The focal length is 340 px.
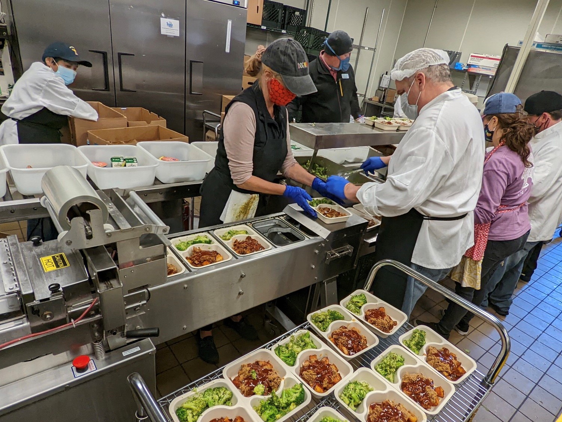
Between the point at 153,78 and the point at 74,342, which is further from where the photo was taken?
the point at 153,78

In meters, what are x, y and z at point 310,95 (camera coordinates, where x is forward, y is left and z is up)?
(3.65, -0.32, 1.25)

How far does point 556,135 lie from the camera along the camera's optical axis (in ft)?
9.24

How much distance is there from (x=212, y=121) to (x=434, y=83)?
4.25 metres

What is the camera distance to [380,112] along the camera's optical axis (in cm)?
869

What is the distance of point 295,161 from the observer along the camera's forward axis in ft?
7.92

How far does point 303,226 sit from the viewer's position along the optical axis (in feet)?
6.93

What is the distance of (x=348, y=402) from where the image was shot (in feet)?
4.39

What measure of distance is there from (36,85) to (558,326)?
5337 millimetres

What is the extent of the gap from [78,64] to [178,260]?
2.97 metres

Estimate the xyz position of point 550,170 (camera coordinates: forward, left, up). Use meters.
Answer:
(2.88, -2.29, 0.34)

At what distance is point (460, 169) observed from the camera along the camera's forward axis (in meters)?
1.78

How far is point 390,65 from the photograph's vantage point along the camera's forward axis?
904 cm

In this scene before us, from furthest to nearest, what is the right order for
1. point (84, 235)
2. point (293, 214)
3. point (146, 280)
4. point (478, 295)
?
point (478, 295) → point (293, 214) → point (146, 280) → point (84, 235)

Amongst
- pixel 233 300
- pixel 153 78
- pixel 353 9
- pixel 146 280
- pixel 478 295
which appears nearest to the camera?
pixel 146 280

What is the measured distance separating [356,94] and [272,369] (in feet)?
11.9

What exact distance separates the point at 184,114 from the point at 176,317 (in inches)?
179

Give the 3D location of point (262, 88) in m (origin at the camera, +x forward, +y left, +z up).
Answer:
(1.99, 0.11, 0.72)

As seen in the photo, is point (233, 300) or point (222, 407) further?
point (233, 300)

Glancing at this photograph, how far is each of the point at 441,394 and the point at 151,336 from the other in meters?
1.22

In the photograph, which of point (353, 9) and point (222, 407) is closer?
point (222, 407)

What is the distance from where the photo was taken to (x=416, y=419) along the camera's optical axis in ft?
4.28

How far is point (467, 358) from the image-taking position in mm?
1604
